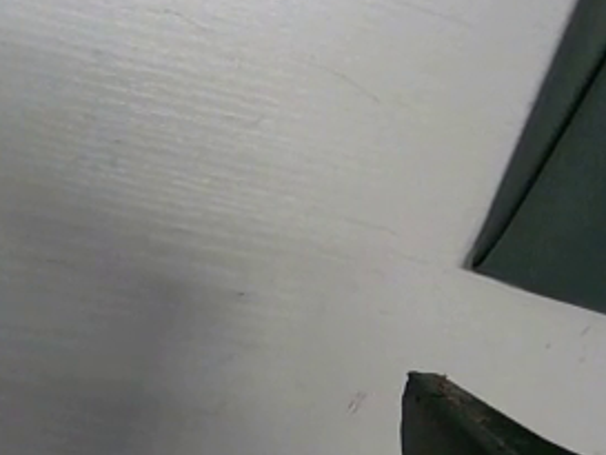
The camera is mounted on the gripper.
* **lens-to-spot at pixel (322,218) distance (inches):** 9
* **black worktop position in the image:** Not in this picture
